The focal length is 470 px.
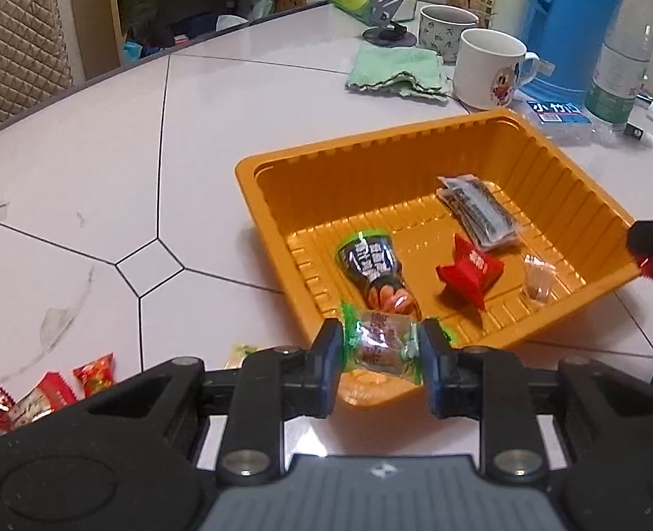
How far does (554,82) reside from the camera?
539 millimetres

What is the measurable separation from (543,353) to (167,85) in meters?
0.538

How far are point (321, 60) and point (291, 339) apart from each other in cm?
44.5

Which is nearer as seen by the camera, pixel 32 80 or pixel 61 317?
pixel 61 317

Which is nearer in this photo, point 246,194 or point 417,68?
point 246,194

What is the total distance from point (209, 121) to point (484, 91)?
327 mm

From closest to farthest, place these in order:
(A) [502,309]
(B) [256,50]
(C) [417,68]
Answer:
(A) [502,309] < (C) [417,68] < (B) [256,50]

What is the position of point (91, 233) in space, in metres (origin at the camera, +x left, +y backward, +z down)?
(0.215, -0.384, -0.024)

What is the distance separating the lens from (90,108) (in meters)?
0.521

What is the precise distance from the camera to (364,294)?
33.8 centimetres

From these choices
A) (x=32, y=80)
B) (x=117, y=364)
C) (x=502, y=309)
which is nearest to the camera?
(x=117, y=364)

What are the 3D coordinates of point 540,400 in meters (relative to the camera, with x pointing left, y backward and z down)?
(-0.046, -0.092, 0.031)

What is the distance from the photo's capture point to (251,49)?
2.075 feet

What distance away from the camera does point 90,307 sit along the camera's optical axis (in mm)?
333

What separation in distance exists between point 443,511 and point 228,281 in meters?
0.318

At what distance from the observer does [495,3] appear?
0.604 meters

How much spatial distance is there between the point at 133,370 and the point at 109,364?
0.057 ft

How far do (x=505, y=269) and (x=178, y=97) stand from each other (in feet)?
1.427

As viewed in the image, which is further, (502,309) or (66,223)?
(66,223)

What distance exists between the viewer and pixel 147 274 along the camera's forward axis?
1.173ft

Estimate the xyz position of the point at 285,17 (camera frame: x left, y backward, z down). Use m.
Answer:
(0.082, -0.732, -0.430)

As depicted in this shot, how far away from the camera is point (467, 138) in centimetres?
40.3

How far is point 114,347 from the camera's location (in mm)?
313
